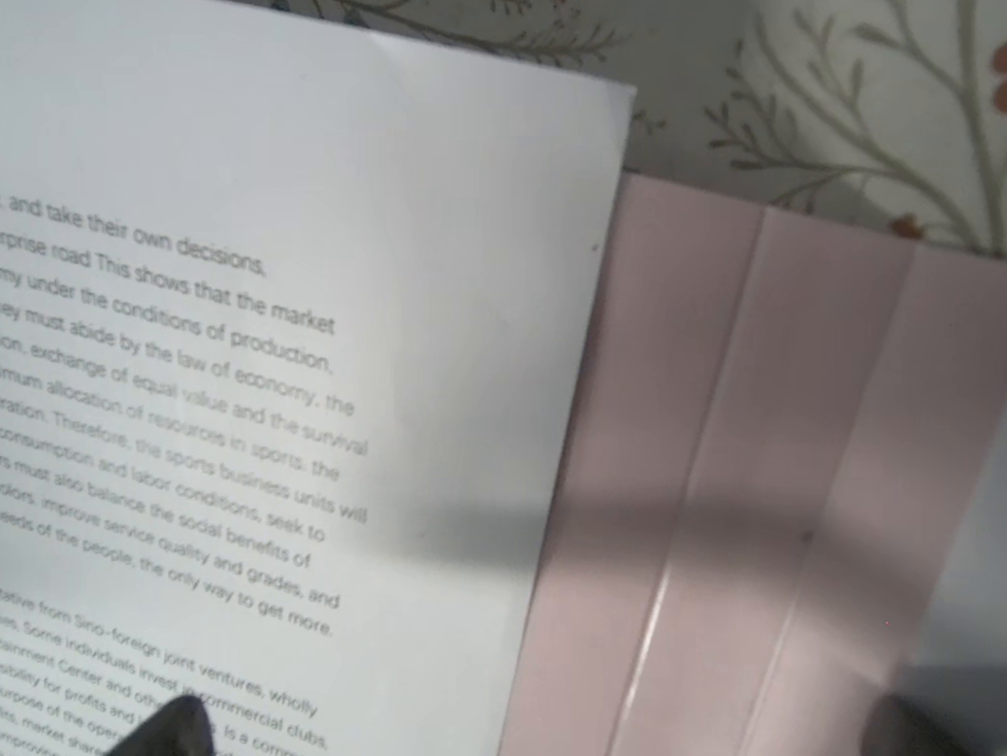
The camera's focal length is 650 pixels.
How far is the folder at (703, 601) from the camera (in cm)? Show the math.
Physical span ~ 5.6 cm
Edges: (540, 565), (907, 647)
Span in pixels = sqrt((907 - 540)**2 + (647 - 565)**2) = 376 px
Depth = focal length * physical span / span in pixels = 650 * 5.6 / 376 = 9.7 cm
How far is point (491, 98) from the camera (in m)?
0.095
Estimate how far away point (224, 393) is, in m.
0.120
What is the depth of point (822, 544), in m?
0.099
